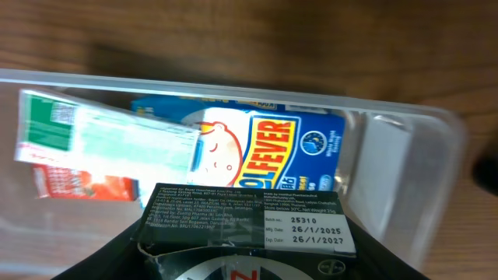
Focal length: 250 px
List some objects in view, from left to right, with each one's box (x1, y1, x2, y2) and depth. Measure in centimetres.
- clear plastic container: [0, 69, 465, 275]; 26.2 cm
- red box: [33, 164, 136, 201]; 22.0 cm
- blue fever patch box: [132, 96, 345, 191]; 21.3 cm
- black round object: [472, 156, 498, 196]; 24.8 cm

